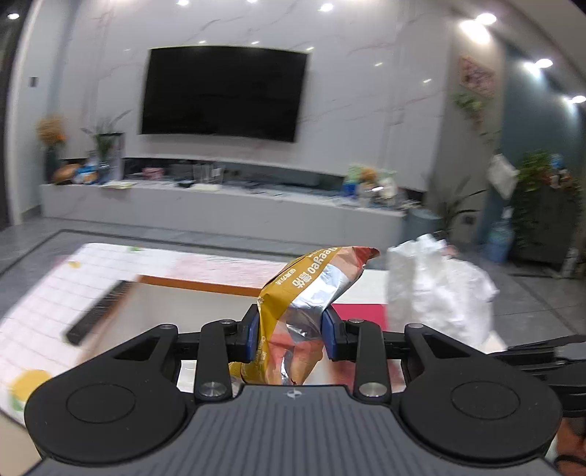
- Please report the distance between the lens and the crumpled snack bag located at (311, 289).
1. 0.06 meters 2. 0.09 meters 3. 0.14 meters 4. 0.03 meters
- 3.
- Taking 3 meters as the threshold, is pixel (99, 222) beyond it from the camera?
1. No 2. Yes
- 1.
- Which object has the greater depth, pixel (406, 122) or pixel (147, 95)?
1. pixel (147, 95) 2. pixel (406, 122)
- 2.
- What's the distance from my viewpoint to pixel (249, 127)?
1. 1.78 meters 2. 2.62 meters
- 1.
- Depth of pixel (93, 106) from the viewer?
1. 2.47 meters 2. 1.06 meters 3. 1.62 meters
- 3.
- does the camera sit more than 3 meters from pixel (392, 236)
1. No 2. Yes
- 1.
